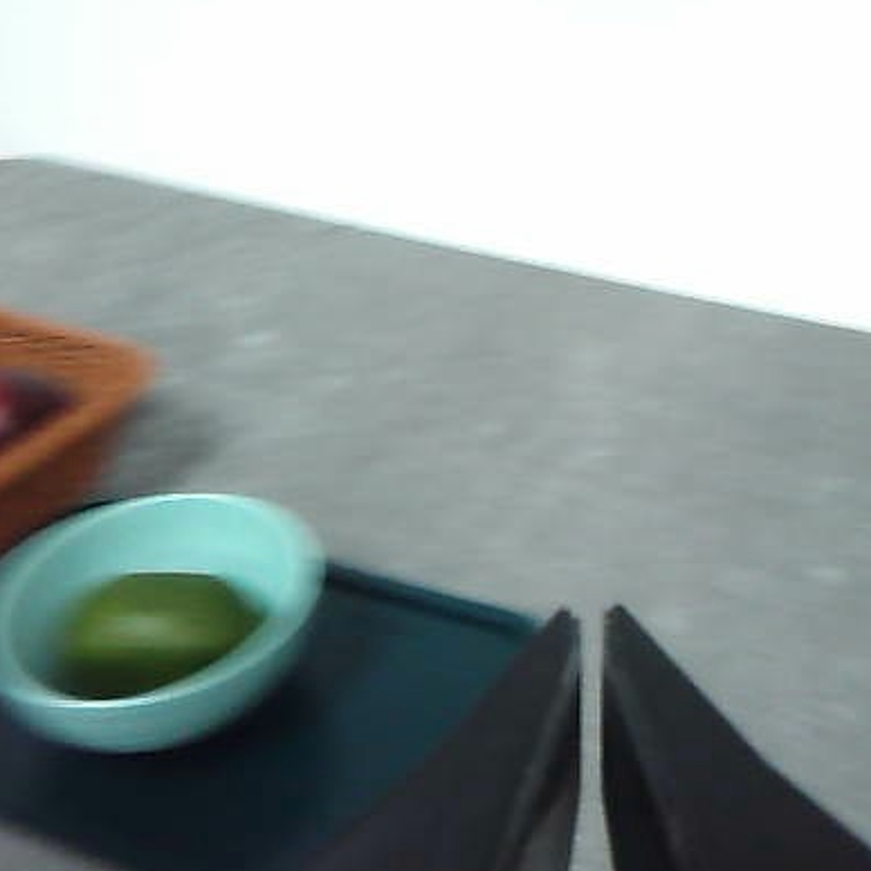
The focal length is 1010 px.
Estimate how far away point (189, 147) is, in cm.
86.0
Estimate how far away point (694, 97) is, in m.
0.685
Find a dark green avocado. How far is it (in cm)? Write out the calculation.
Pixel: (158, 627)
Edges: (52, 669), (236, 593)
Size in pixels = √((236 − 52)² + (669 − 593)²) = 199 px
Physical size ≈ 7.9 cm
Distance = focal length × physical size / size in pixels = 1010 × 7.9 / 199 = 40.1 cm
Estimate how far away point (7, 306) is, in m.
0.699
